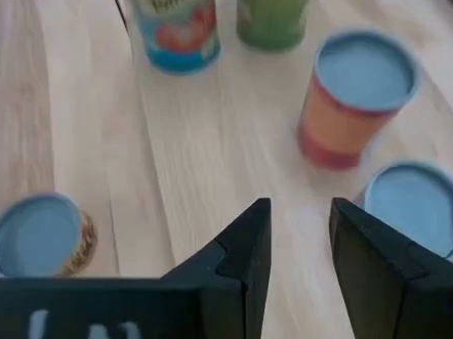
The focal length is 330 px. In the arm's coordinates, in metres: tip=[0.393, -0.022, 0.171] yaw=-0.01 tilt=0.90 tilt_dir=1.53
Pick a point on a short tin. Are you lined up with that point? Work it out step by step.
Short tin: pixel (419, 208)
Where the gripper would land, going straight down: (280, 279)
Offset right in the picture ≈ 0.082 m
Offset up in the picture ≈ 0.033 m
Picture right, in the arm's axes = (cos(yaw), sin(yaw)) = (cos(-0.01), sin(-0.01)) = (1.000, -0.010)
Picture up, in the arm's axes = (-sin(yaw), cos(yaw)) = (0.010, 1.000)
Move = offset right · picture right + offset up · picture up = 0.082 · (1.000, -0.010) + 0.033 · (0.010, 1.000) = (0.082, 0.032) m
New position = tip + move = (0.393, -0.022) + (0.082, 0.032) = (0.475, 0.010) m
Length of the move = √(0.082² + 0.032²) = 0.088 m
Lined up (within 0.02 m)? 0.088 ≥ 0.02, so no
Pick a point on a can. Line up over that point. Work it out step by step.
Can: pixel (37, 238)
Where the gripper would land, going straight down: (280, 279)
Offset right in the picture ≈ -0.179 m
Offset up in the picture ≈ 0.028 m
Picture right, in the arm's axes = (cos(yaw), sin(yaw)) = (cos(-0.01), sin(-0.01)) = (1.000, -0.010)
Picture up, in the arm's axes = (-sin(yaw), cos(yaw)) = (0.010, 1.000)
Move = offset right · picture right + offset up · picture up = -0.179 · (1.000, -0.010) + 0.028 · (0.010, 1.000) = (-0.179, 0.030) m
New position = tip + move = (0.393, -0.022) + (-0.179, 0.030) = (0.214, 0.008) m
Length of the move = √((-0.179)² + 0.030²) = 0.181 m
Lined up before the move (within 0.02 m)? 0.181 ≥ 0.02, so no
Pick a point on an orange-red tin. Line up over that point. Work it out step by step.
Orange-red tin: pixel (354, 97)
Where the gripper would land, going straight down: (280, 279)
Offset right in the picture ≈ 0.040 m
Offset up in the picture ≈ 0.089 m
Picture right, in the arm's axes = (cos(yaw), sin(yaw)) = (cos(-0.01), sin(-0.01)) = (1.000, -0.010)
Picture up, in the arm's axes = (-sin(yaw), cos(yaw)) = (0.010, 1.000)
Move = offset right · picture right + offset up · picture up = 0.040 · (1.000, -0.010) + 0.089 · (0.010, 1.000) = (0.041, 0.089) m
New position = tip + move = (0.393, -0.022) + (0.041, 0.089) = (0.434, 0.067) m
Length of the move = √(0.041² + 0.089²) = 0.098 m
Lined up before the move (within 0.02 m)? 0.098 ≥ 0.02, so no
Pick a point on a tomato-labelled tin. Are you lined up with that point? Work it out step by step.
Tomato-labelled tin: pixel (172, 16)
Where the gripper would land, going straight down: (280, 279)
Offset right in the picture ≈ -0.083 m
Offset up in the picture ≈ 0.168 m
Picture right, in the arm's axes = (cos(yaw), sin(yaw)) = (cos(-0.01), sin(-0.01)) = (1.000, -0.010)
Picture up, in the arm's axes = (-sin(yaw), cos(yaw)) = (0.010, 1.000)
Move = offset right · picture right + offset up · picture up = -0.083 · (1.000, -0.010) + 0.168 · (0.010, 1.000) = (-0.081, 0.169) m
New position = tip + move = (0.393, -0.022) + (-0.081, 0.169) = (0.312, 0.147) m
Length of the move = √((-0.081)² + 0.169²) = 0.187 m
Lined up (within 0.02 m)? 0.187 ≥ 0.02, so no
